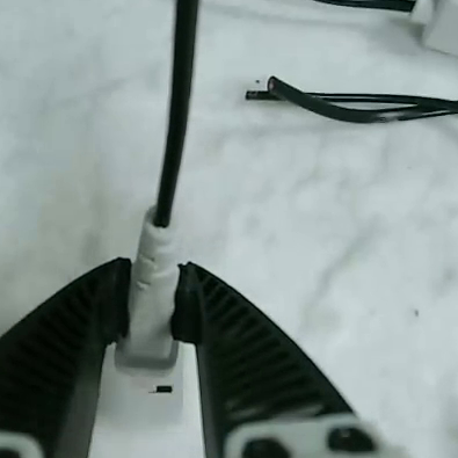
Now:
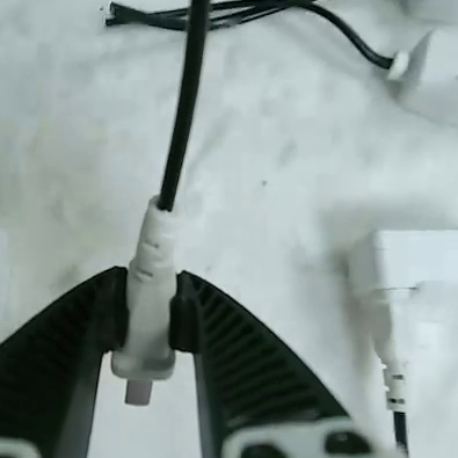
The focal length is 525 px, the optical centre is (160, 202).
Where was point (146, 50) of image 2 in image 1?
[286, 132]
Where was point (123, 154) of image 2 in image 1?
[245, 244]
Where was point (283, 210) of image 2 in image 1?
[436, 350]
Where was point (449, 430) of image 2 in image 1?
out of view
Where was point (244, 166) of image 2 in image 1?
[390, 286]
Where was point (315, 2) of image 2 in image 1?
out of view
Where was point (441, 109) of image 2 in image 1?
out of view
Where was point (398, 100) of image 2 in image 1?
out of view
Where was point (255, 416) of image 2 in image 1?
on the gripper
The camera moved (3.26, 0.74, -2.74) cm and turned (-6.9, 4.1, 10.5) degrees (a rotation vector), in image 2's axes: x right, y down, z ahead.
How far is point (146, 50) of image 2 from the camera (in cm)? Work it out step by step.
In image 1: (286, 132)
Lens distortion: small
Without the rotation = (286, 132) rotated by (6.9, -4.1, -10.5) degrees = (229, 49)
Disparity in x = 229 - 146 = 83 px
Pixels from centre = 229 - 160 = 69 px
Depth = (focal length · move right - pixels from centre · move ahead) / disparity = (525 · 3.26 - 69 · (-2.74)) / 83 = (1711.5 - (-189.06)) / 83 = 1900.56 / 83 = 22.9 cm
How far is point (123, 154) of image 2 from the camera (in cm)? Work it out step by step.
In image 1: (245, 244)
Lens distortion: small
Without the rotation = (245, 244) rotated by (6.9, -4.1, -10.5) degrees = (207, 168)
Disparity in x = 207 - 123 = 84 px
Pixels from centre = 207 - 160 = 47 px
Depth = (focal length · move right - pixels from centre · move ahead) / disparity = (525 · 3.26 - 47 · (-2.74)) / 84 = (1711.5 - (-128.78)) / 84 = 1840.28 / 84 = 21.9 cm
